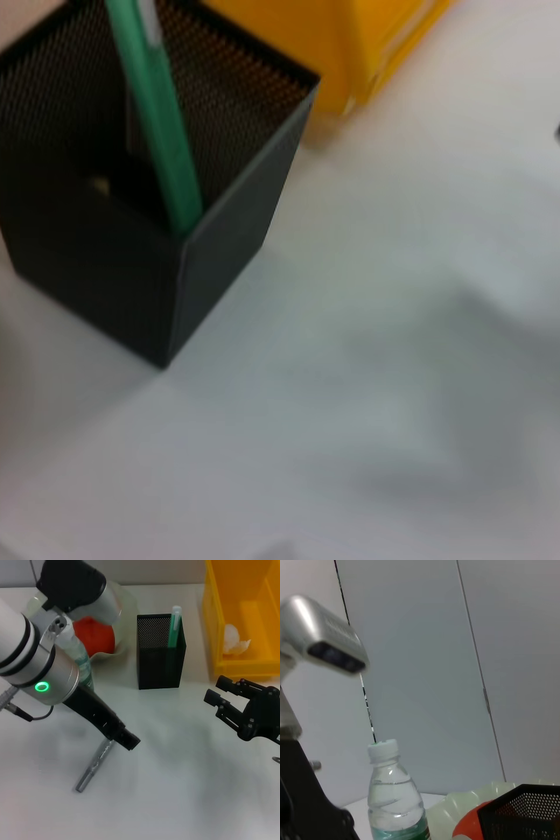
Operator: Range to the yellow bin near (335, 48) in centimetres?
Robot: 28.1
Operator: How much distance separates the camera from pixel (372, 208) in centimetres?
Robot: 32.1
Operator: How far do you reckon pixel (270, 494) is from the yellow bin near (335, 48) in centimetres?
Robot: 17.2
